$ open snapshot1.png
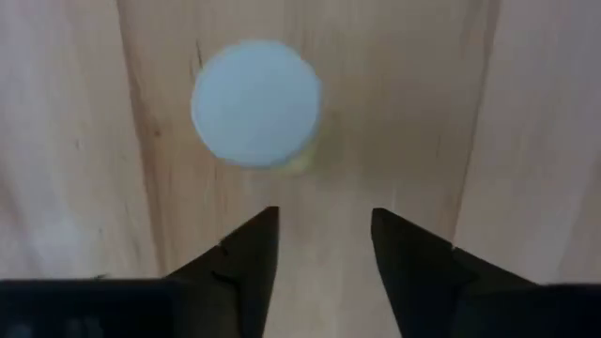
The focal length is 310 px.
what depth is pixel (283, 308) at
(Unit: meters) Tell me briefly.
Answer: Approximately 0.157 m.
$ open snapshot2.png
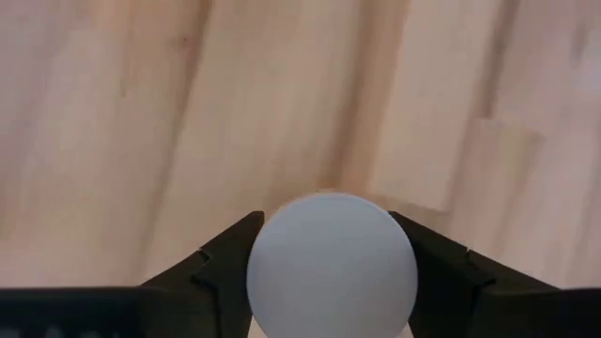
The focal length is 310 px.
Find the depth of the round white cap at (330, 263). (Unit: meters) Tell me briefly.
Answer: Around 0.080 m.
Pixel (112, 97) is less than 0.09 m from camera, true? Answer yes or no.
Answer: No.
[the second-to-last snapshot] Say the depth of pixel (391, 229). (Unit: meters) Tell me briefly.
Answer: Maybe 0.087 m.
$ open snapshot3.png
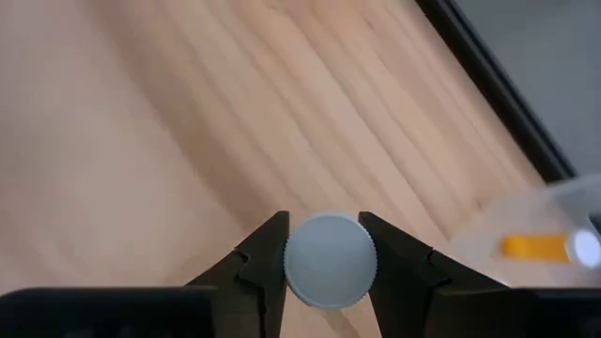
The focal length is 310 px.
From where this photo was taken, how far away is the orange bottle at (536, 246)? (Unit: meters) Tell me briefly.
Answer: 0.263 m, roughly.
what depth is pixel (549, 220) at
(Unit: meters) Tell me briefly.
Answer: About 0.307 m from the camera.
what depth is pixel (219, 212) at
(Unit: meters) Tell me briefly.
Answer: I'd say 0.232 m.
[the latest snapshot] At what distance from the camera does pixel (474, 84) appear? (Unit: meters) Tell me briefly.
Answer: 0.314 m.
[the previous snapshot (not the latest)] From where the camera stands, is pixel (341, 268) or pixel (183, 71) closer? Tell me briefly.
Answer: It looks like pixel (341, 268) is nearer.
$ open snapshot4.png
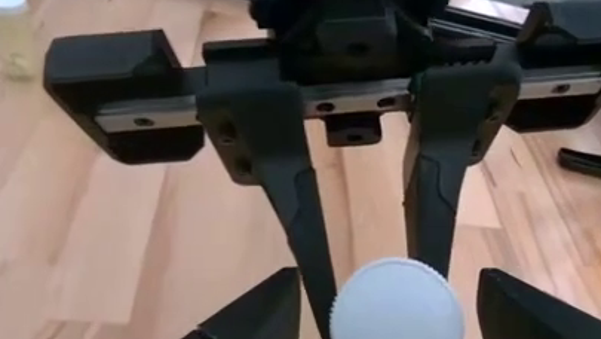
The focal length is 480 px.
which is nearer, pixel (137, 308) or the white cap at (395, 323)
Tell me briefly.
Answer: Closer: the white cap at (395, 323)
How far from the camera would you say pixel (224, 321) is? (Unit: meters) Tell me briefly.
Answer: 0.077 m or so.
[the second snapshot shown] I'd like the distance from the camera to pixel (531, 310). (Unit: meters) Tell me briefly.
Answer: About 0.047 m.
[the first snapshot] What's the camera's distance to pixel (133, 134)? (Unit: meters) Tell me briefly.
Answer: I'd say 0.134 m.
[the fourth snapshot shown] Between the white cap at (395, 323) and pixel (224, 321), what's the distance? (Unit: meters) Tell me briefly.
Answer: approx 0.035 m
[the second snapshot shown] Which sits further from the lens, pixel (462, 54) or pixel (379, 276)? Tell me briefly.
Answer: I think pixel (462, 54).
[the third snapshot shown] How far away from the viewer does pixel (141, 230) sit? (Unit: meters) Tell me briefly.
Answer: Looks like 0.216 m.
